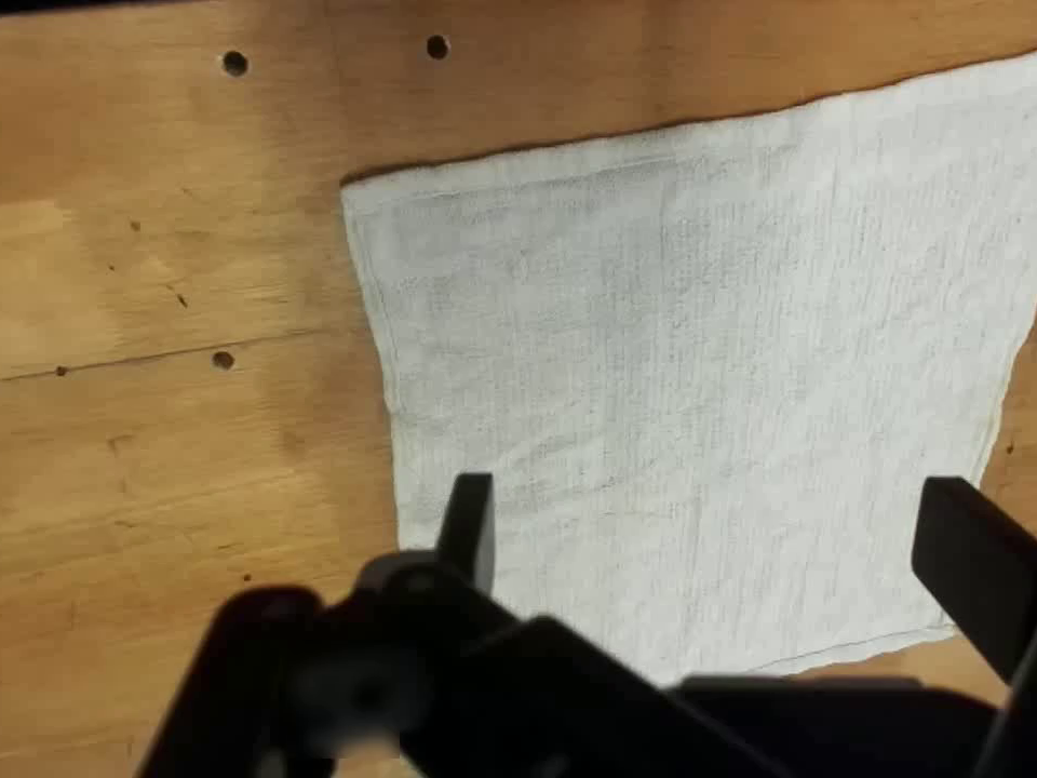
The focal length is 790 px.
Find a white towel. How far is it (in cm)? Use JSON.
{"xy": [701, 311], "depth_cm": 41.1}
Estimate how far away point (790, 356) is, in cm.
43.6
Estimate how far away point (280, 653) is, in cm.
9.8
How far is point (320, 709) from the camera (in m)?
0.110
